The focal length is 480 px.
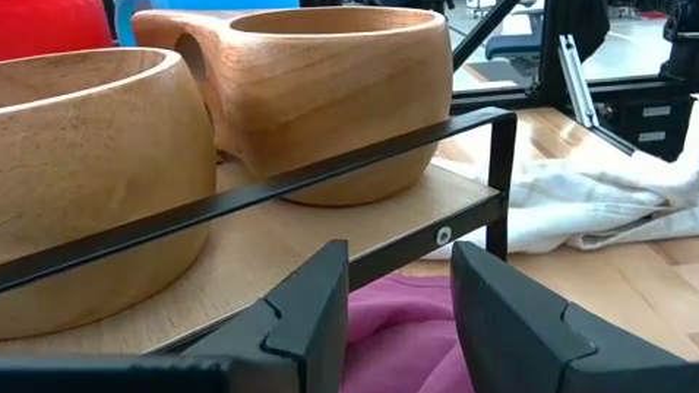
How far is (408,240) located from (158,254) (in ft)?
0.248

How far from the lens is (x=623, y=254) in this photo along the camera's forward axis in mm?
376

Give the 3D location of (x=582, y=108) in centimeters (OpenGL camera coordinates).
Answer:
(33.5, 12.6, -66.4)

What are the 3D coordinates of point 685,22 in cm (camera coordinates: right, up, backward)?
(52.5, 27.2, -70.9)

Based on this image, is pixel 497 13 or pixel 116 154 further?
pixel 497 13

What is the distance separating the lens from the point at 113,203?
0.112 m

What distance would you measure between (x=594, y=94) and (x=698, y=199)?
0.409 m

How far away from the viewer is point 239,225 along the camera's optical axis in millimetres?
155

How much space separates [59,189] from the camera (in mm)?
103

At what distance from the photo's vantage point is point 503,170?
0.588 ft

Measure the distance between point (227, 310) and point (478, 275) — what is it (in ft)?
0.223

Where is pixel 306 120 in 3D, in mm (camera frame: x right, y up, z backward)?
(-14, 24, -150)

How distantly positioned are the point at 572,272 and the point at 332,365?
1.088 ft

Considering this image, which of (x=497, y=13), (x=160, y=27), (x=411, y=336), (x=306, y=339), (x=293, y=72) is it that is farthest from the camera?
(x=497, y=13)

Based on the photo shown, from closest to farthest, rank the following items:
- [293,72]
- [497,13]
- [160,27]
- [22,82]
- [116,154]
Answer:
[116,154] < [293,72] < [22,82] < [160,27] < [497,13]

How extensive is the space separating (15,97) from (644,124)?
0.848 m

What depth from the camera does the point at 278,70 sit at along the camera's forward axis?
14.5 centimetres

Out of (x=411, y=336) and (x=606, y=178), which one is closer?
(x=411, y=336)

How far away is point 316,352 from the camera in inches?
2.55

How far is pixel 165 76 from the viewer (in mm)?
125

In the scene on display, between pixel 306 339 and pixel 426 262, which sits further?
pixel 426 262

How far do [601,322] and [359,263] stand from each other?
3.29 inches

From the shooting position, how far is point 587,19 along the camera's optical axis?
2.283 feet
